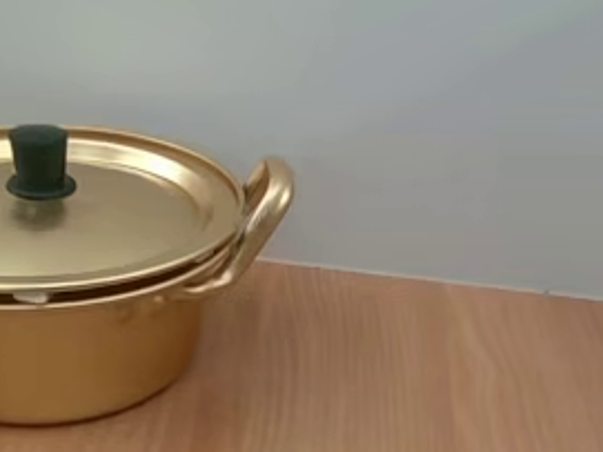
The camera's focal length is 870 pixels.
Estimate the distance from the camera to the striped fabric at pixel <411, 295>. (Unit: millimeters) Not in this picture.
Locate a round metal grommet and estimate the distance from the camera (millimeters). Not in the image.
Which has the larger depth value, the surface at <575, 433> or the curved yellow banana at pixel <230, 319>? No curved yellow banana visible.
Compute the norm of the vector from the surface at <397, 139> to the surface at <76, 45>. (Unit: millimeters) Approximately 172 mm.
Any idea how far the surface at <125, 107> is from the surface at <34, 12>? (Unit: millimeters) Approximately 63 mm.
